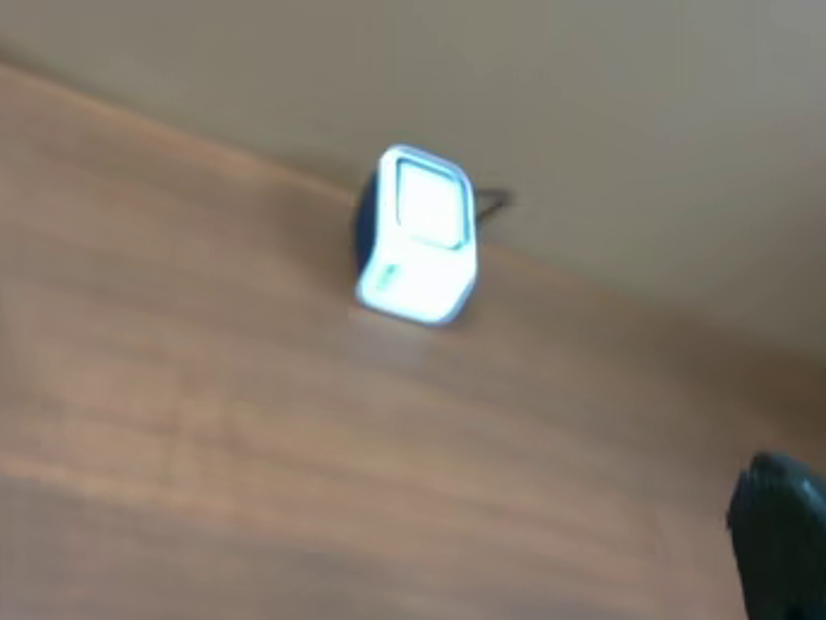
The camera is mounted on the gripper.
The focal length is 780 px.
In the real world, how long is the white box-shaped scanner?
Approx. 14.8 centimeters.
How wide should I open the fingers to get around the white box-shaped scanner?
Approx. 9.9 centimeters.
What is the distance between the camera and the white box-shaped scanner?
Approx. 62.9 centimeters.
